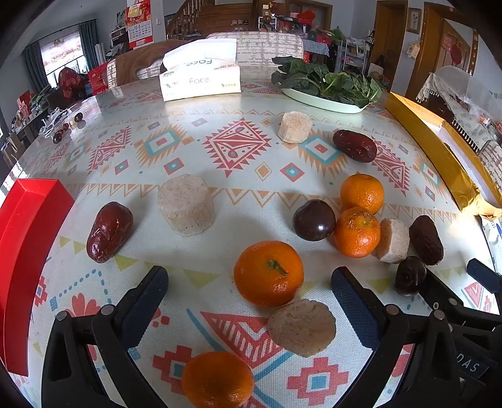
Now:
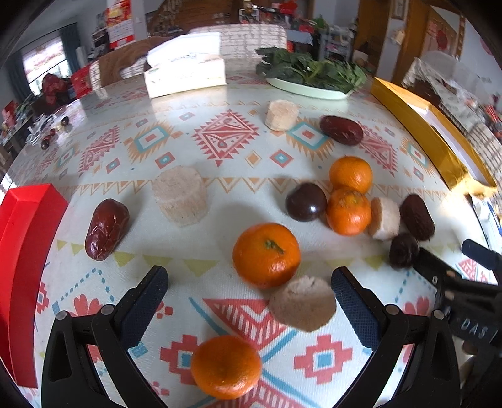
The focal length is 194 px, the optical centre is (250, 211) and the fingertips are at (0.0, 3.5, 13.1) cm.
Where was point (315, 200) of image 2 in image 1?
[323, 219]
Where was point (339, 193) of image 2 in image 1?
[349, 213]
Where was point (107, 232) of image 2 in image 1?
[109, 236]
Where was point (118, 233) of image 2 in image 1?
[120, 238]
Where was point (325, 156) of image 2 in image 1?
[337, 172]
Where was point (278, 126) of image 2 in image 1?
[291, 138]
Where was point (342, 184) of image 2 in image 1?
[353, 203]
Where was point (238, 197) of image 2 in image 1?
[245, 210]
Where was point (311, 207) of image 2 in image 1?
[319, 227]
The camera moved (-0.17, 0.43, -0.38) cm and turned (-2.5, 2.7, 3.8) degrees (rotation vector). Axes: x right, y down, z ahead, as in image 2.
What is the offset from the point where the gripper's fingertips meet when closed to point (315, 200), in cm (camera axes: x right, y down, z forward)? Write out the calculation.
Match in image 1: (323, 219)
Lens distortion: small
Corrected for the turn = (323, 219) rotated by (2.5, -2.7, -3.8) degrees = (313, 206)
Shift in y = 206 - 200 = 6 px, too small to triangulate
Estimated depth ~ 11.9 cm
Right of the camera = (x - centre x) * depth / focal length = (315 - 250) * 11.9 / 194 = 4.0 cm
Down from the camera = (y - centre y) * depth / focal length = (200 - 211) * 11.9 / 194 = -0.7 cm
From the fingertips = (right, down, depth) - fingertips = (4.0, -0.7, 11.9) - (0.0, 3.5, 13.1) = (4.0, -4.2, -1.2) cm
Would closing now pinch that exact spot? no
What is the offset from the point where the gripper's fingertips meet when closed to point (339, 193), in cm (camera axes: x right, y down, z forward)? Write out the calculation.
Match in image 1: (349, 213)
Lens distortion: small
Corrected for the turn = (349, 213) rotated by (2.5, -2.7, -3.8) degrees = (337, 198)
Shift in y = 198 - 193 = 5 px, too small to triangulate
Estimated depth ~ 11.7 cm
Right of the camera ~ 5.9 cm
Down from the camera ~ -1.2 cm
From the fingertips = (right, down, depth) - fingertips = (5.9, -1.2, 11.7) - (0.0, 3.5, 13.1) = (5.9, -4.7, -1.4) cm
Would closing now pinch that exact spot? no
